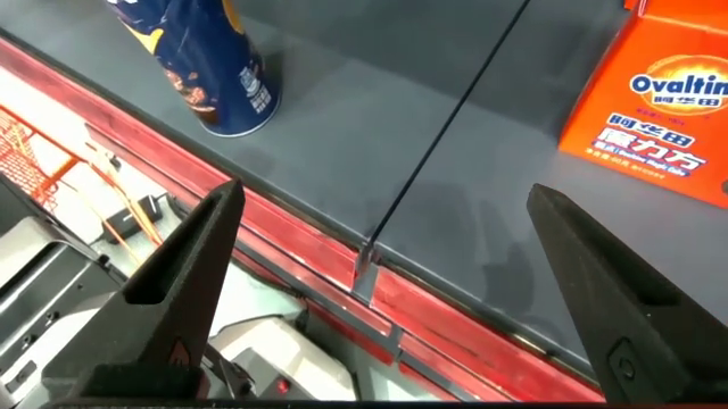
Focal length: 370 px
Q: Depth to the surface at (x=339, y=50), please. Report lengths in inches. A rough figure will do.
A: 12 in
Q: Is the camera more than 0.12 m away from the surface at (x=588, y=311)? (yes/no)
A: no
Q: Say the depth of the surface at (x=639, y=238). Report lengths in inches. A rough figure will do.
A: 8 in
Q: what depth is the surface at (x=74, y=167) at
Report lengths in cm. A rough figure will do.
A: 124 cm
